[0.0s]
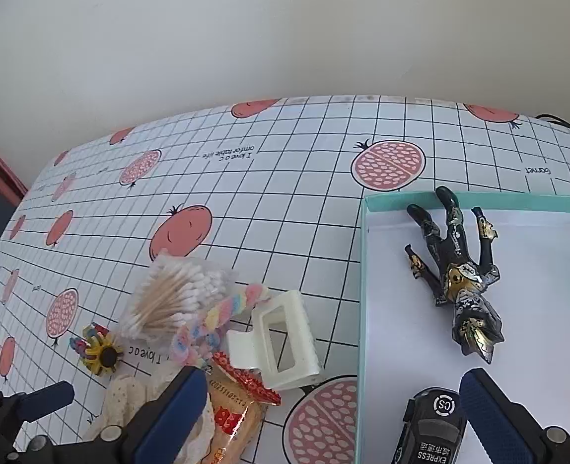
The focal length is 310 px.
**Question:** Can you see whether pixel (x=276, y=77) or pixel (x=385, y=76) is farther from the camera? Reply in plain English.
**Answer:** Pixel (x=276, y=77) is further away.

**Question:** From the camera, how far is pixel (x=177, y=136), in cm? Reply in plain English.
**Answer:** About 40.9 cm.

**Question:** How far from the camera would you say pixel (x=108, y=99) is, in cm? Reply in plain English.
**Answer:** It's about 55.9 cm away.

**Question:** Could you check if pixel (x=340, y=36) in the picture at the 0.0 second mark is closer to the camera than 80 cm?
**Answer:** Yep

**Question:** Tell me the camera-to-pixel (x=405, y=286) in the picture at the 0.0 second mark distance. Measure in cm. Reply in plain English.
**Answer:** 18.3 cm or so.

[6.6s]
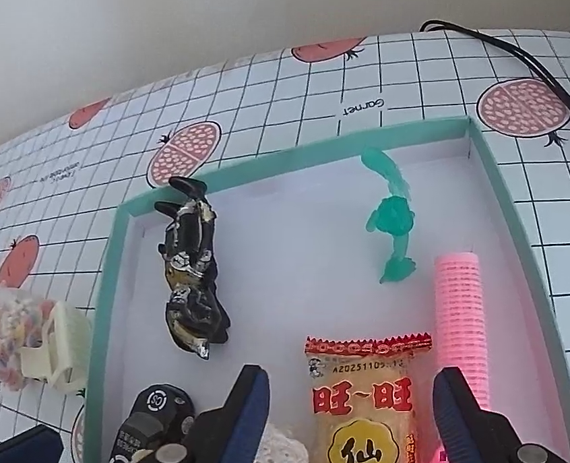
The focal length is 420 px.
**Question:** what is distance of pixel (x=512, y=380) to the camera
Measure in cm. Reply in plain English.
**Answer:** The depth is 15.6 cm.

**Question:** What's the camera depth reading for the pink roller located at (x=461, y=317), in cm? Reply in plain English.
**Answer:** That's 15.8 cm.

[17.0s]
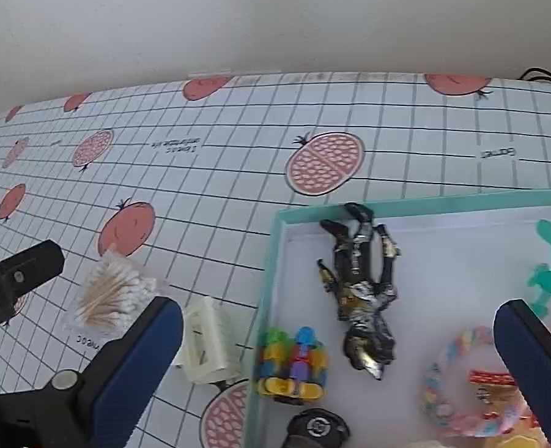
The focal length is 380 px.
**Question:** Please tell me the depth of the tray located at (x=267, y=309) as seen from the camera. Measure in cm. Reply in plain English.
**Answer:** The camera is 23.5 cm from the tray located at (x=267, y=309).

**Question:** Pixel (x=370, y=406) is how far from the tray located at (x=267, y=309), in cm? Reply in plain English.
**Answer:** My estimate is 8.8 cm.

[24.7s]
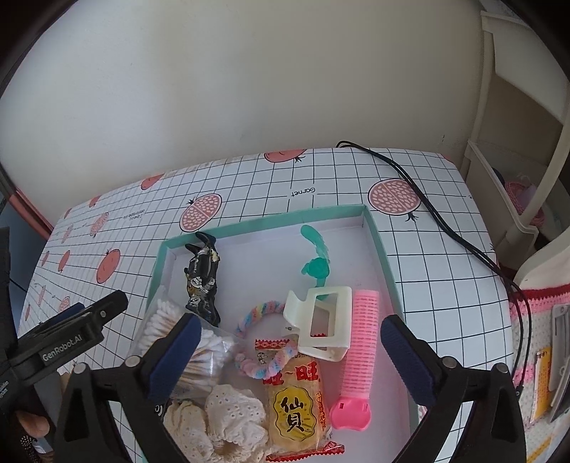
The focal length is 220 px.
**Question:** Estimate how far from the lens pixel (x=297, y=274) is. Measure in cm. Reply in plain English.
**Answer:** It's about 20.7 cm away.

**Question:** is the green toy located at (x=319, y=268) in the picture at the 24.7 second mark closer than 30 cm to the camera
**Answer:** Yep

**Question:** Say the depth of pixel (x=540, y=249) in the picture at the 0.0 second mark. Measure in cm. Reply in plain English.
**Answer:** It's 16.4 cm away.

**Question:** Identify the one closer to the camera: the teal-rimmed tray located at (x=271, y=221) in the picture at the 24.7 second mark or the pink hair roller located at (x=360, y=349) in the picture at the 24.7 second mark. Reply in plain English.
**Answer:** The pink hair roller, I think.

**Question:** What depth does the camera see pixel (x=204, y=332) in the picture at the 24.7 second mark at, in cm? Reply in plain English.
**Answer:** I'd say 14.9 cm.

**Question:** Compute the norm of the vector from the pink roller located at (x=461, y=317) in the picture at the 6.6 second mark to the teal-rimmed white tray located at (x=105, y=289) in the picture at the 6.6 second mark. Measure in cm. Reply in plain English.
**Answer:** It's about 20.0 cm.

